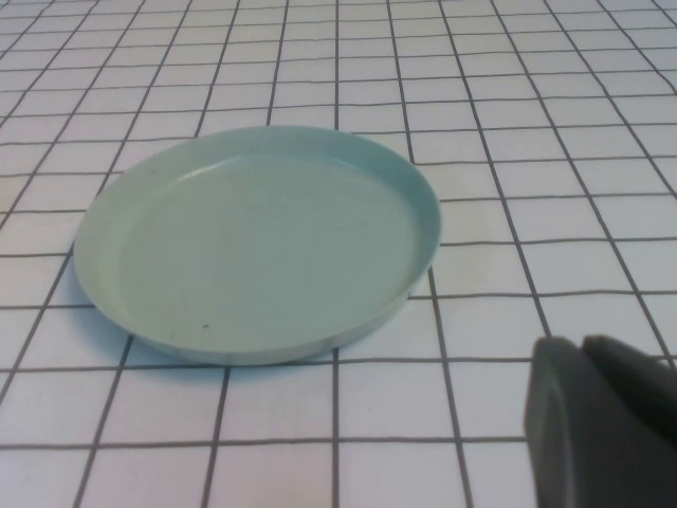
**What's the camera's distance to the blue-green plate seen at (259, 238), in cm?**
~35.6 cm

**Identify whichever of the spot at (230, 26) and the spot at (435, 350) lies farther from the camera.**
The spot at (230, 26)

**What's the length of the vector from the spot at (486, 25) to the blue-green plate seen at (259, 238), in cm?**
~36.7 cm

